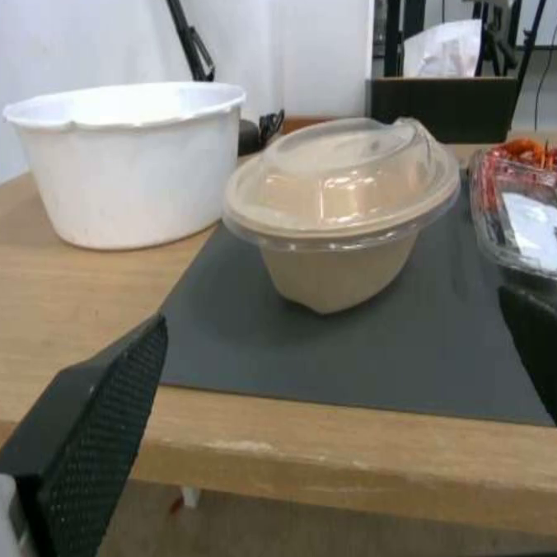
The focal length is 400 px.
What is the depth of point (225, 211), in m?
0.240
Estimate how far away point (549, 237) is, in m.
0.309
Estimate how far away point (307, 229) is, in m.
0.213
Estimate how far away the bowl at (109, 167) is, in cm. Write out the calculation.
Actual size ≈ 18.3 cm
Edges: (33, 174), (236, 157)
Apparent size = √((236 − 33)² + (174 − 157)²) = 204 px
Distance from the camera = focal length × actual size / apparent size = 400 × 18.3 / 204 = 35.9 cm
